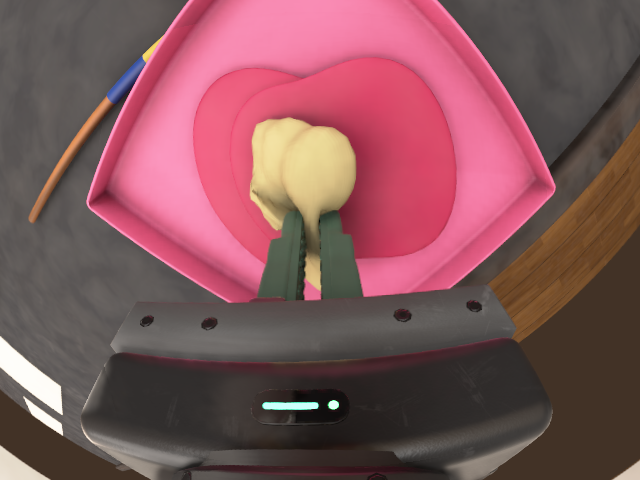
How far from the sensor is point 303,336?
0.07m

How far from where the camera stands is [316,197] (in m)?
0.14

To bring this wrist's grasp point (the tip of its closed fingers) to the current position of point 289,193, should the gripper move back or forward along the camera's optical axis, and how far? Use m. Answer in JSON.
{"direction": "back", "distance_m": 0.019}

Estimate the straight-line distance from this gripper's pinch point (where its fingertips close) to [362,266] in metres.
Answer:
0.08

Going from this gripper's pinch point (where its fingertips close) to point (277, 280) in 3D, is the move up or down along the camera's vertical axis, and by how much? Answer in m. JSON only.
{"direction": "down", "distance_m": 0.023}

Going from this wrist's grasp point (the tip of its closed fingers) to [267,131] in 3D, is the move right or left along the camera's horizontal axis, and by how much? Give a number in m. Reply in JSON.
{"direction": "left", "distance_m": 0.024}

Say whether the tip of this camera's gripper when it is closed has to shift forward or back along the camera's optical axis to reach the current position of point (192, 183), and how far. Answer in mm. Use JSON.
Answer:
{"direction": "forward", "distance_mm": 21}

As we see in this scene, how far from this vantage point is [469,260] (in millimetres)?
210

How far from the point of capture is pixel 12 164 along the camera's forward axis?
0.566 ft

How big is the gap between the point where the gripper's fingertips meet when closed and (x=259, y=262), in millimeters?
77

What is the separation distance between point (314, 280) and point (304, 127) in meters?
0.09

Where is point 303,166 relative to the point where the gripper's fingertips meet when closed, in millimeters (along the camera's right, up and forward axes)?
(-4, 27, -30)

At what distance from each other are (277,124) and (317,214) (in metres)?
0.05

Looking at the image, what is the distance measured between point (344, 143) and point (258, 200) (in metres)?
0.06

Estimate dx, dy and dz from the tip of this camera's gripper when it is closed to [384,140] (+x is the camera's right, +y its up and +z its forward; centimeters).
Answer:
(4.3, 5.2, 0.1)

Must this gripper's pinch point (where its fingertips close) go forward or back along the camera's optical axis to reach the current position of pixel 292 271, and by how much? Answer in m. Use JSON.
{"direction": "back", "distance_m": 0.052}

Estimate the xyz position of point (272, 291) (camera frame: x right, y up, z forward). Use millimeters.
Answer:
(-17, -18, 100)

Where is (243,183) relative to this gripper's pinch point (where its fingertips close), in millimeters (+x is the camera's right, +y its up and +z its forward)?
(-44, 27, 11)

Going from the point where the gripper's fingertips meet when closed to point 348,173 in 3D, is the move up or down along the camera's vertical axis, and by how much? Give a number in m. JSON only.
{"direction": "up", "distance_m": 0.024}

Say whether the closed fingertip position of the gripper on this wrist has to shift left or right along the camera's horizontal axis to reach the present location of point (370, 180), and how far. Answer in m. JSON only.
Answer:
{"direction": "right", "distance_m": 0.036}
